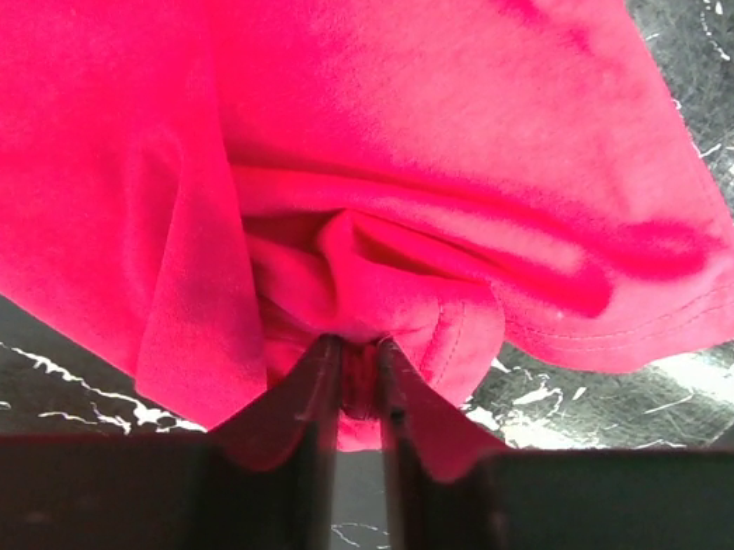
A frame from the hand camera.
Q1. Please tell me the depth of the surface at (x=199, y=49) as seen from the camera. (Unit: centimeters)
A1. Around 12.9 centimeters.

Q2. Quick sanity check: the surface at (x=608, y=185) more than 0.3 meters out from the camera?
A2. no

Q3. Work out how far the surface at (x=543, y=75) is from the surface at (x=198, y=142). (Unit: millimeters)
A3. My estimate is 88 millimeters.

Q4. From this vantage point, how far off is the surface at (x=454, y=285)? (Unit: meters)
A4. Estimated at 0.145 meters.

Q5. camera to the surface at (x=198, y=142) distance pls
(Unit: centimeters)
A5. 13.5 centimeters.

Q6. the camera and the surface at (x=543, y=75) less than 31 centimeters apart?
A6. yes

